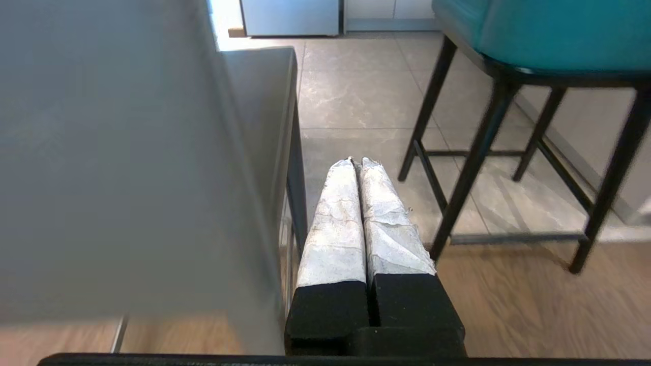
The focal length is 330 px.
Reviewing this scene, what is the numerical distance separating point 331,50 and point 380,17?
0.481 metres

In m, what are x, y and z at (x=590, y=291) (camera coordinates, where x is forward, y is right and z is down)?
(0.841, 0.684, 0.272)

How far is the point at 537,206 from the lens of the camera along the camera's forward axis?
1.067 meters

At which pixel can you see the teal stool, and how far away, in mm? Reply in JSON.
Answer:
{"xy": [549, 30], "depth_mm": 467}

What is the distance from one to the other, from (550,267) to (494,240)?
235 mm

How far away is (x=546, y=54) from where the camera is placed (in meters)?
0.494

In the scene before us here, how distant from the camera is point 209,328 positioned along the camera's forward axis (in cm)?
78.9

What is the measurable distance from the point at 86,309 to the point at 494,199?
1.137m

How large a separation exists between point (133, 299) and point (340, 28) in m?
2.292

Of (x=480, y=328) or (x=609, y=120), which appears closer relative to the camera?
(x=480, y=328)

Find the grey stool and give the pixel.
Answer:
(101, 153)

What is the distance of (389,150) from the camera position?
4.249 feet

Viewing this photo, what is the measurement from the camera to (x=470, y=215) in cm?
103.9

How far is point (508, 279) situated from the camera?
0.871 metres

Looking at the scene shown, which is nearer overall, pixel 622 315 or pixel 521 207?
pixel 622 315

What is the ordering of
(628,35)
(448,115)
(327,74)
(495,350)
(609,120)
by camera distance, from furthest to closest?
1. (327,74)
2. (448,115)
3. (609,120)
4. (495,350)
5. (628,35)

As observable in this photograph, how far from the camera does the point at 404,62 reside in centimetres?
194.3

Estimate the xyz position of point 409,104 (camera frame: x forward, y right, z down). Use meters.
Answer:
(1.563, 0.397, -0.389)

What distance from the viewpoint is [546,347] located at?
0.740 metres
